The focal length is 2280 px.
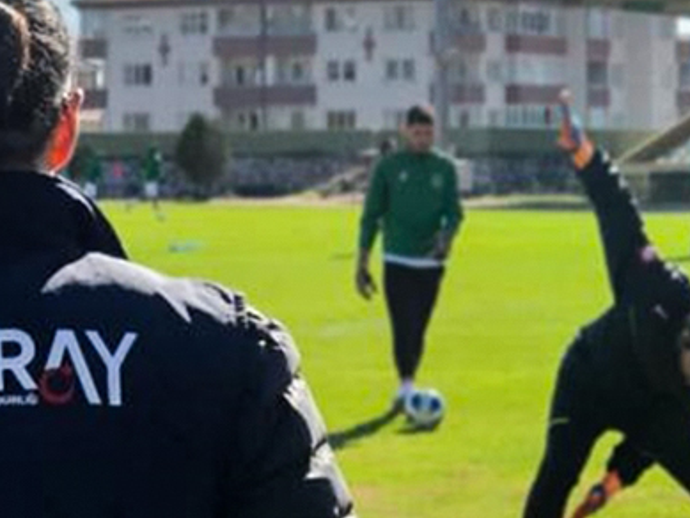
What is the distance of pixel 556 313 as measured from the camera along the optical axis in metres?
23.9

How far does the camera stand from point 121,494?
272 cm

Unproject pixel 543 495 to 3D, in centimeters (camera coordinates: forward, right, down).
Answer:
(881, 76, 91)

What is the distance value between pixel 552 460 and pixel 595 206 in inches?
40.8

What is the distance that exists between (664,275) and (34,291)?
5.98 metres

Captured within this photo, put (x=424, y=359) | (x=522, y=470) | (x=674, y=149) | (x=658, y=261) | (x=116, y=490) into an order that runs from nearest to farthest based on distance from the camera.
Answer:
(x=116, y=490) → (x=658, y=261) → (x=522, y=470) → (x=424, y=359) → (x=674, y=149)

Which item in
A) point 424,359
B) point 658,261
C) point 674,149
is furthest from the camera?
point 674,149

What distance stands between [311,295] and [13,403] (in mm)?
23460

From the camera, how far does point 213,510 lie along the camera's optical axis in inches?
110

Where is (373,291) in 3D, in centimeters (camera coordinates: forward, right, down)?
(1656, 21, 24)

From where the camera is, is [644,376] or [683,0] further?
[683,0]

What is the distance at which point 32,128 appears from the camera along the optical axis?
2.86 meters

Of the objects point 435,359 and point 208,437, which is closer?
point 208,437

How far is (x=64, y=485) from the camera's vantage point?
8.82ft

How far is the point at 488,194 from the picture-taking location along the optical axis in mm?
79519

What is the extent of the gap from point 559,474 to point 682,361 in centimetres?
70

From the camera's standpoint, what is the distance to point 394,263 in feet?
50.0

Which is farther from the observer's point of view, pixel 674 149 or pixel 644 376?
pixel 674 149

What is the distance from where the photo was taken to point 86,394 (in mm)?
2708

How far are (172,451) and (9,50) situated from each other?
55 cm

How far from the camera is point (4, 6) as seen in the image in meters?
2.88

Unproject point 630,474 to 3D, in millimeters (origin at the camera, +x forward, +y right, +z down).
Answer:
(9198, 1147, 866)

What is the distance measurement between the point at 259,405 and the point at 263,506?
123mm
